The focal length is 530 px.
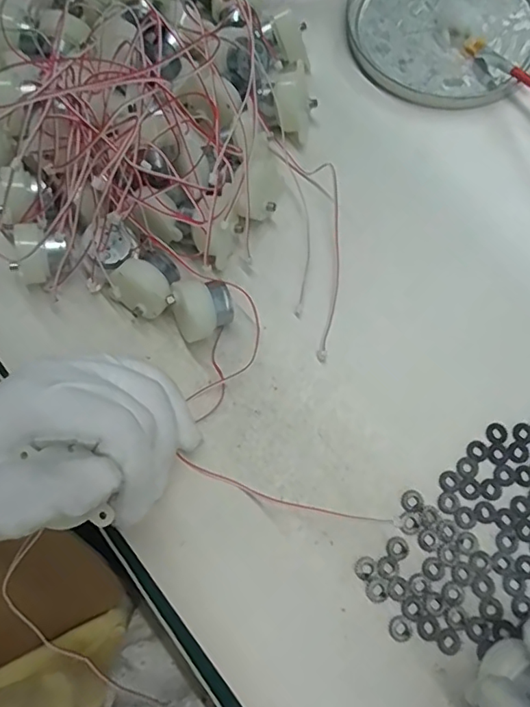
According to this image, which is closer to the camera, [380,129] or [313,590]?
[313,590]

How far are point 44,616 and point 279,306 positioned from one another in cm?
26.5

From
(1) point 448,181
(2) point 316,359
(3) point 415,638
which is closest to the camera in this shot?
(3) point 415,638

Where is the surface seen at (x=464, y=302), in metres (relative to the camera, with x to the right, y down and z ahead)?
(0.111, -0.028, 0.295)

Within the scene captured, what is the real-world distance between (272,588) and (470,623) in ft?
0.304

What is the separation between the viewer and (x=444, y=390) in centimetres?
28.0

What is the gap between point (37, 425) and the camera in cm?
20.5

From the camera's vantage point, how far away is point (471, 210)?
311 millimetres

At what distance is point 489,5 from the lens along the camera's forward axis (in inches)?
13.58

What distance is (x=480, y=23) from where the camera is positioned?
34.2 cm

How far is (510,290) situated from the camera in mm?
296

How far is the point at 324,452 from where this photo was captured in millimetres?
272

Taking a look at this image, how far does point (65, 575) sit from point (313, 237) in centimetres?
27.6

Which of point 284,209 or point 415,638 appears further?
point 284,209

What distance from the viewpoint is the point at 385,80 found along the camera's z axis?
34.1 centimetres

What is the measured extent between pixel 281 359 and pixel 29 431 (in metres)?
0.131

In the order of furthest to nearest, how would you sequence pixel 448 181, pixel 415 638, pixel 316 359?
pixel 448 181
pixel 316 359
pixel 415 638

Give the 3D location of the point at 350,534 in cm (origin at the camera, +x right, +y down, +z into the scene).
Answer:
(4.2, 8.8, 25.9)

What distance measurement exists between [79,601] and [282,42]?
39.1cm

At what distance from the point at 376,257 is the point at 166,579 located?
20.1 centimetres

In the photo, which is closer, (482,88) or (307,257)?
(307,257)

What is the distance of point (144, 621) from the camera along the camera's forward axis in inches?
14.97

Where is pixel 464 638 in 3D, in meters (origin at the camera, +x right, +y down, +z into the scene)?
(0.091, 0.130, 0.243)
